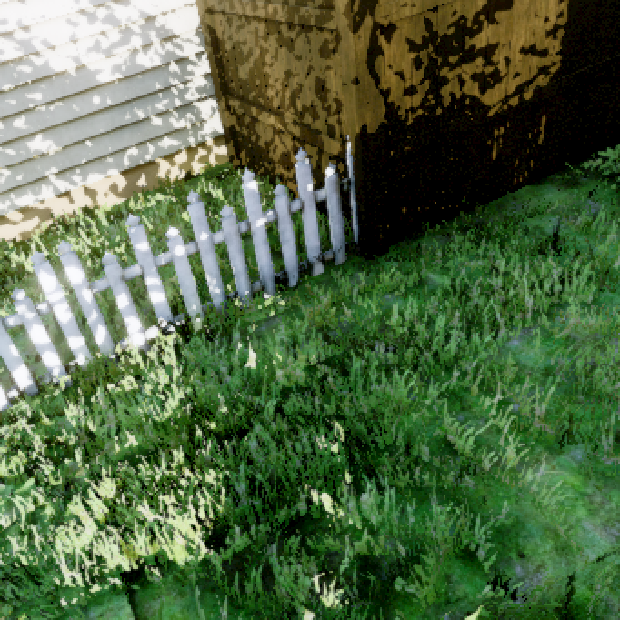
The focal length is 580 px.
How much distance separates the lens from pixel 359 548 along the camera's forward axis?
302 centimetres

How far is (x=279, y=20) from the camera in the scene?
5.07 metres

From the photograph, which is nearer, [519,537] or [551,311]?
[519,537]

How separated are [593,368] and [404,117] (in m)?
2.28

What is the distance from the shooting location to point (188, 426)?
3.86 meters

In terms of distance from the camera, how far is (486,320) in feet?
13.4

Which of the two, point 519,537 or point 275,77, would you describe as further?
point 275,77

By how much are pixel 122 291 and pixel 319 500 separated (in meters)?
2.08

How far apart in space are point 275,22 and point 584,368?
3704mm

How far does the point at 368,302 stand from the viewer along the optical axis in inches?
186

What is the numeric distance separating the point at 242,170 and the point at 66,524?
4972 millimetres

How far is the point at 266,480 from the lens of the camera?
3291 millimetres

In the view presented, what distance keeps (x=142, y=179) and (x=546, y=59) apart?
4.38 m

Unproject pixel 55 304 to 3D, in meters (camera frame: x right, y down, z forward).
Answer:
(-1.84, -0.04, 3.96)

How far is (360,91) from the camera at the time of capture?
4.34 meters

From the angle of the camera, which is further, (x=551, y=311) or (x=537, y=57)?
(x=537, y=57)

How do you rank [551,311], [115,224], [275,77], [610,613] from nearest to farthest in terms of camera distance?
[610,613]
[551,311]
[275,77]
[115,224]

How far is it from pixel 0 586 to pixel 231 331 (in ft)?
7.31

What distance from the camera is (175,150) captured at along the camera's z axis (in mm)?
6982

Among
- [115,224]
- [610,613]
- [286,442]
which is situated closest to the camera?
[610,613]

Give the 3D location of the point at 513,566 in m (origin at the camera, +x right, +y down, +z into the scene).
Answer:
(0.94, 1.23, 2.97)

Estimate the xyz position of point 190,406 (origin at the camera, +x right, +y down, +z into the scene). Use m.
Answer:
(-0.85, 0.67, 3.98)

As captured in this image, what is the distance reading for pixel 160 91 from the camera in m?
6.58
